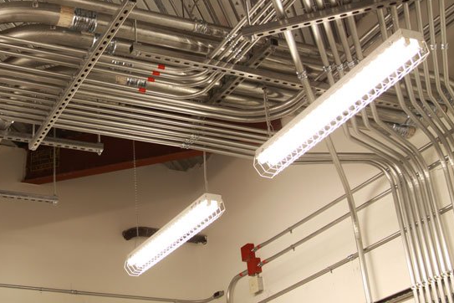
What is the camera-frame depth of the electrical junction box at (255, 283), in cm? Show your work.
Edges: (256, 274), (256, 295)
Actual size across the view: about 18.2 cm
Size in the image = 295 - 274 = 21 px
Focal length: about 640 px
Depth = focal length * actual size / size in the image = 640 * 18.2 / 21 = 554.7 cm
